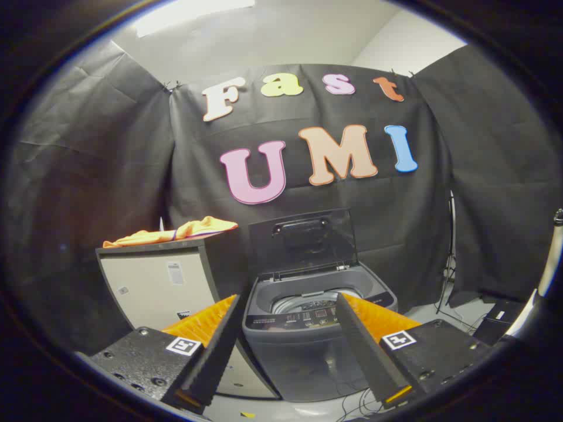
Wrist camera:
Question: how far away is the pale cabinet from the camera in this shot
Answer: about 343 mm

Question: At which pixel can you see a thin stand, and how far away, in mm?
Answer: [447, 258], 810 mm

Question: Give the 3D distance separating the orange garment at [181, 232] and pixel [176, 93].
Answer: about 1129 mm

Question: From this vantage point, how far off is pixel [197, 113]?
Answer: about 853 mm

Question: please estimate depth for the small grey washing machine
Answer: about 321 mm

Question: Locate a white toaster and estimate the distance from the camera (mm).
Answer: no white toaster visible

